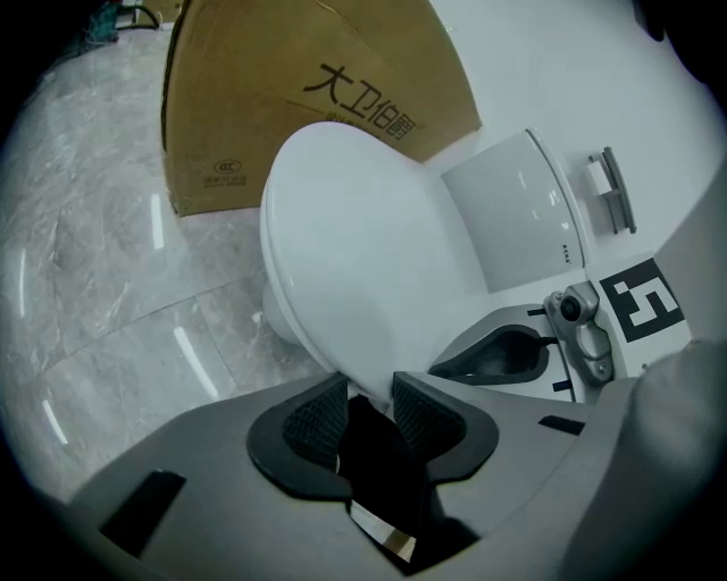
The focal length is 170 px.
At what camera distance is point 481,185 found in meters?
0.335

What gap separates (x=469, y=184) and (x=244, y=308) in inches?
25.44

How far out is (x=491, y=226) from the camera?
13.70 inches

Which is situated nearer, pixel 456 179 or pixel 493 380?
pixel 493 380

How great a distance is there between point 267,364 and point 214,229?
39.0 cm

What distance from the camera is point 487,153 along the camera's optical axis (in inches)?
11.74

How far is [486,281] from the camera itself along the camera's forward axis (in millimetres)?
382

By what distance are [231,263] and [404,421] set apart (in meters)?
0.503

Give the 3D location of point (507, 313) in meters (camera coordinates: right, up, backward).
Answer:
(0.121, -0.021, -0.124)

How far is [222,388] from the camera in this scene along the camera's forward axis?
29.2 cm

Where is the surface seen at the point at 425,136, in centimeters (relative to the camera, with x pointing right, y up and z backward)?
(19.0, 50.2, -43.7)

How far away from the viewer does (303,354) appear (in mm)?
456

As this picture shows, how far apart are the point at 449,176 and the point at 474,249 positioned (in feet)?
0.661

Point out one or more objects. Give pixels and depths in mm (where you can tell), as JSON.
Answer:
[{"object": "lid", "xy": [352, 251]}, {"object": "bowl", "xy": [280, 329], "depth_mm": 399}, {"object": "large cardboard box", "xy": [295, 101]}]

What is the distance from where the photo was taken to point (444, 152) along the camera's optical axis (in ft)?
1.800

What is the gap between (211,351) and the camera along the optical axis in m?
0.302

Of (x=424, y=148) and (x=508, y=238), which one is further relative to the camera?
(x=424, y=148)

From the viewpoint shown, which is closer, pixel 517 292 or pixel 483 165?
pixel 483 165
